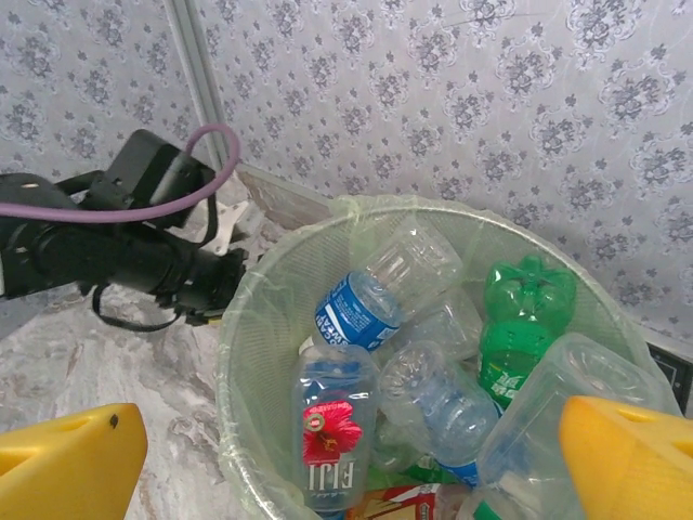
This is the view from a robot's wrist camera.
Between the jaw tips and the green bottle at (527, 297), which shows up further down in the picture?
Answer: the jaw tips
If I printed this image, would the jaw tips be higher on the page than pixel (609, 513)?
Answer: yes
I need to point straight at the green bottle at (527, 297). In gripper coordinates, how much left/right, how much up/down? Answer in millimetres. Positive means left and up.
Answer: [-119, -70]
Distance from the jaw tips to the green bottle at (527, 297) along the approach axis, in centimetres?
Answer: 17.3
